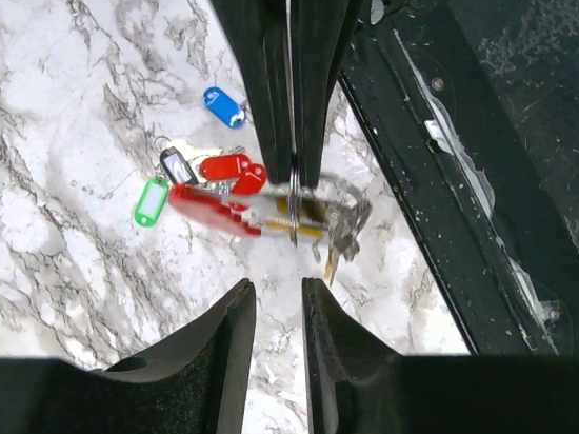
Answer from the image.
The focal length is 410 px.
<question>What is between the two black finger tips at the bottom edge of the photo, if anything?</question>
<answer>Nothing is between them; the gap is empty.</answer>
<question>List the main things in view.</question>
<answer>Colored plastic tags, a blurred red and silver object, black gripper fingers, a thin metal rod, a marble-patterned surface, a black panel</answer>
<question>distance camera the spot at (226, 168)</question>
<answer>Roughly 39.1 cm</answer>
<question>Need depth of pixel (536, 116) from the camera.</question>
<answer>Roughly 39.0 cm</answer>
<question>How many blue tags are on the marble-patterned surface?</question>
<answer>There is one blue tag.</answer>
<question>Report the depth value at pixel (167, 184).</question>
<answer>Roughly 39.4 cm</answer>
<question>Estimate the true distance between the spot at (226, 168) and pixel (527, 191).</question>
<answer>Roughly 28.4 cm</answer>
